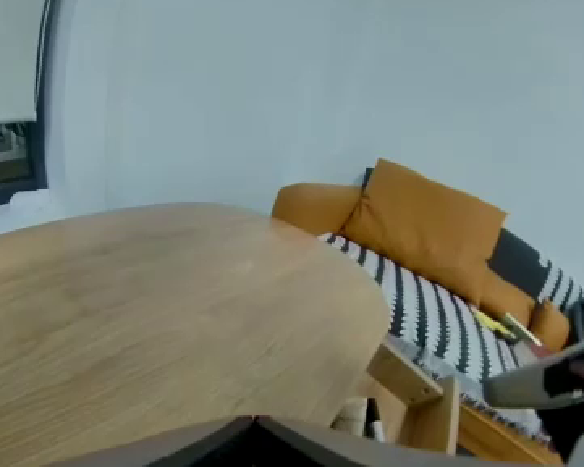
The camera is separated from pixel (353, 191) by 93 centimetres.
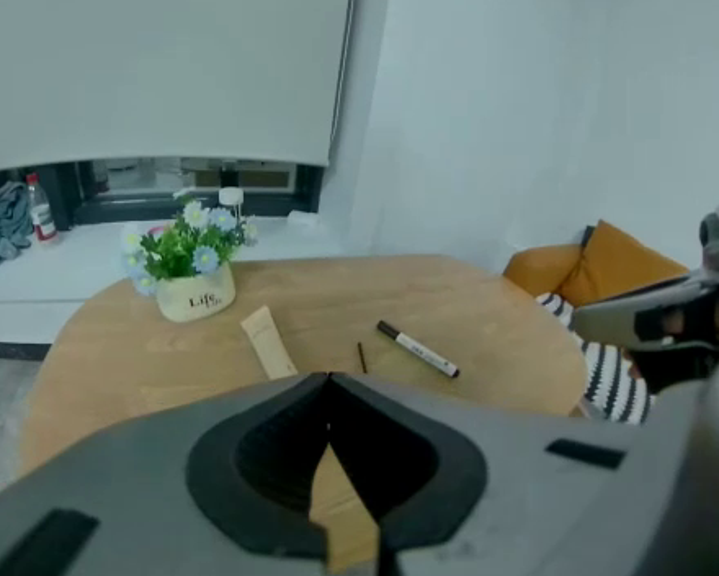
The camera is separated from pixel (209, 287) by 32 centimetres.
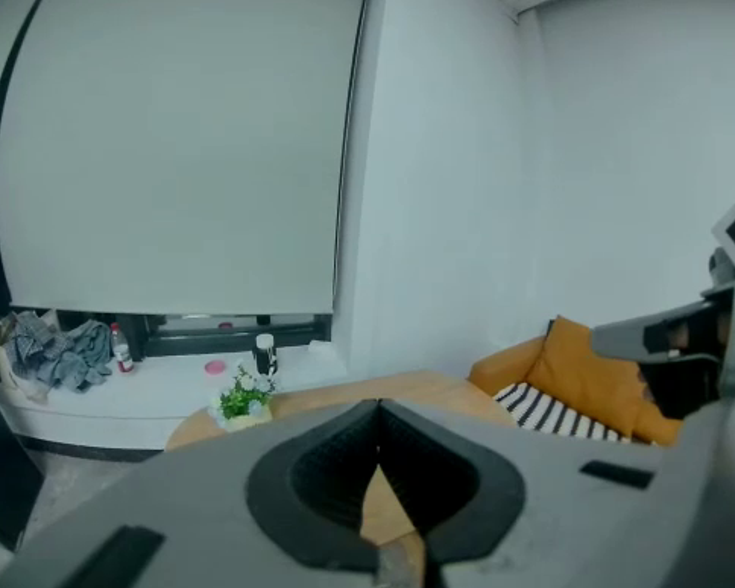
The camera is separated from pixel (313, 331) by 116 centimetres.
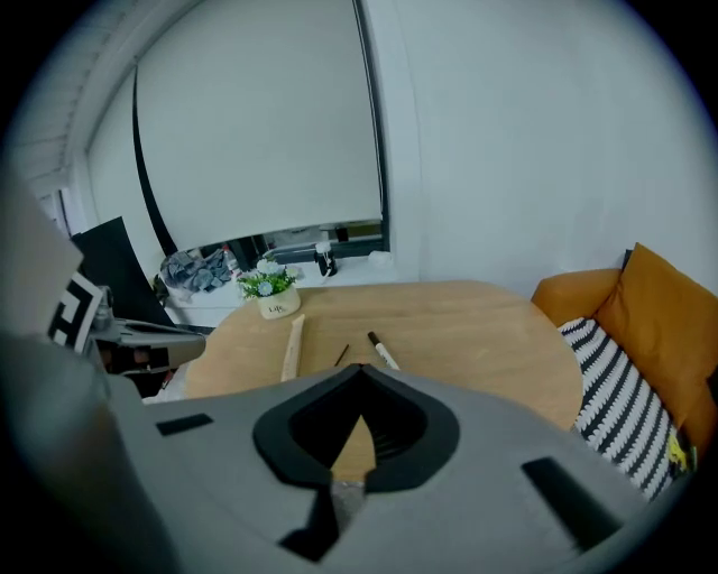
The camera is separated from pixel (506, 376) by 23 centimetres.
